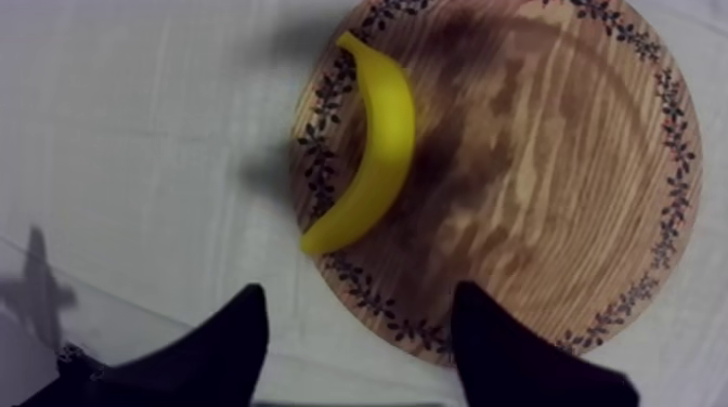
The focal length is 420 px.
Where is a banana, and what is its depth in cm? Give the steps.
Location: (352, 217)
Edges: (348, 244), (382, 54)
Apparent size = √((382 - 348)² + (244 - 54)²) = 193 px
Actual size ≈ 12.7 cm
Distance = focal length × actual size / apparent size = 420 × 12.7 / 193 = 27.6 cm
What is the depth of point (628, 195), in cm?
27.0
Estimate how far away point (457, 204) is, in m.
0.295
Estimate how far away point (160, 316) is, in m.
0.360
